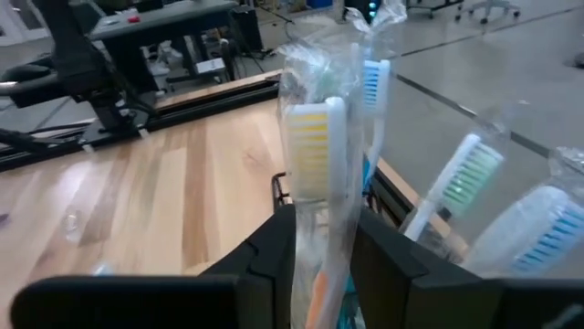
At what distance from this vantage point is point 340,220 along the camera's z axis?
91mm

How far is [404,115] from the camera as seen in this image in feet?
7.00

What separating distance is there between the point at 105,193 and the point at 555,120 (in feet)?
7.73

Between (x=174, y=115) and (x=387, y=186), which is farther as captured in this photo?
(x=174, y=115)

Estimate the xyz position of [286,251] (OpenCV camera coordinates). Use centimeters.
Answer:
(-0.2, 2.2, 7.5)

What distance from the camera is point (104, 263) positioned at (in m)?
0.33

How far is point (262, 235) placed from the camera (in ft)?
0.26

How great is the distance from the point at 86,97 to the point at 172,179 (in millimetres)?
255

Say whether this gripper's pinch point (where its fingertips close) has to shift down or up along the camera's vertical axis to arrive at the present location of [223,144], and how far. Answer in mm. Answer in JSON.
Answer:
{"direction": "up", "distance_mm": 53}

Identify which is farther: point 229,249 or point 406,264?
point 229,249

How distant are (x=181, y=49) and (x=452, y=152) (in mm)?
3067

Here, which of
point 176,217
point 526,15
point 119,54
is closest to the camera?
point 176,217

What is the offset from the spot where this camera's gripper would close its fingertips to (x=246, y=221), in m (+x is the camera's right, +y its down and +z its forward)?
(-0.064, 0.048, 0.240)

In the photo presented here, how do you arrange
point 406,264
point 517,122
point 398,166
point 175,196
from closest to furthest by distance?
1. point 406,264
2. point 175,196
3. point 398,166
4. point 517,122

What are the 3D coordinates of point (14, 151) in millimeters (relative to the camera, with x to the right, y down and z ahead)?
(-545, -27, 577)

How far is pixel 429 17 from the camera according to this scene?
412.3 cm

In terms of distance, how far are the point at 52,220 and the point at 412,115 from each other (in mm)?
2127

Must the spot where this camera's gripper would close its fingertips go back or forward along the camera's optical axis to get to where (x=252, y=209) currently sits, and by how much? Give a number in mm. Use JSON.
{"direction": "forward", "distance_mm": 255}

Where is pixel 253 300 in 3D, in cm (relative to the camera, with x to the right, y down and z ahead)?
(-0.6, 2.0, 4.3)

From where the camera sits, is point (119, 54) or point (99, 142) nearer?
point (99, 142)

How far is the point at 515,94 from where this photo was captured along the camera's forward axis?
212.6 cm

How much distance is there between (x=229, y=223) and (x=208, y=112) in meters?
0.33

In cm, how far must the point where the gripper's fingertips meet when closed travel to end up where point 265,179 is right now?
30.4

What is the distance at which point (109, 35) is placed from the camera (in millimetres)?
857

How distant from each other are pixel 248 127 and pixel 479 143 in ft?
1.51

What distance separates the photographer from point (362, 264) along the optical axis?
0.08 m

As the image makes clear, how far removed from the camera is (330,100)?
0.09 m
